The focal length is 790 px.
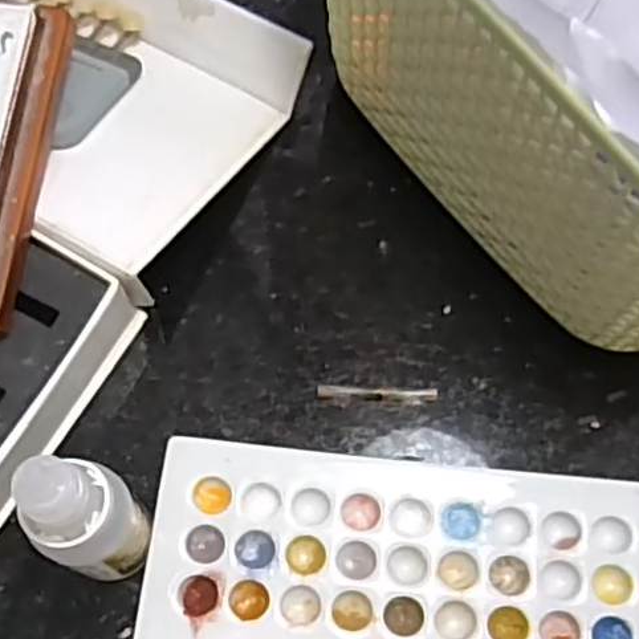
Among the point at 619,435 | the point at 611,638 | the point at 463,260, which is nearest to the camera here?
the point at 611,638

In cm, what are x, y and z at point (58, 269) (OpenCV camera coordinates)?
(-7.4, -1.3, 22.8)

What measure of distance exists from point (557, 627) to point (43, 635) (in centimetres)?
14.0

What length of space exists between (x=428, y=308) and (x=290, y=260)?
0.151 feet

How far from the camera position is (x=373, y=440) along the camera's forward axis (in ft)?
0.755

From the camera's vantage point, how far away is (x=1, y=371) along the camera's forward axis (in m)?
0.214

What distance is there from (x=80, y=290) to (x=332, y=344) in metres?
0.075

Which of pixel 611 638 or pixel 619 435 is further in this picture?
pixel 619 435

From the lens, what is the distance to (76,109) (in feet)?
0.823

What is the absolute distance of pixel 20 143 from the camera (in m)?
0.226

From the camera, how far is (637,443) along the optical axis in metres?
0.232

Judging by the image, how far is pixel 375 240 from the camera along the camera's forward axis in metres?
0.258

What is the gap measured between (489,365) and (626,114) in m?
0.086

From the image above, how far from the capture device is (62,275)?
0.228m

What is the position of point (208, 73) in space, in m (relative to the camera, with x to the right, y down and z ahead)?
(-0.037, -0.080, 0.280)

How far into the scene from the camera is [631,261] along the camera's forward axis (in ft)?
0.621

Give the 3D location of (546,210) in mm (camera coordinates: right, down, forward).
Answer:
(58, -26, 207)

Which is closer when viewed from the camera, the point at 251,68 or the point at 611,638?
the point at 611,638

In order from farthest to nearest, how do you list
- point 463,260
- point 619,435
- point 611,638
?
1. point 463,260
2. point 619,435
3. point 611,638

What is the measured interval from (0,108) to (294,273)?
0.307 feet

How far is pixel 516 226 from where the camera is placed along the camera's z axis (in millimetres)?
224

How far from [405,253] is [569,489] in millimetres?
90
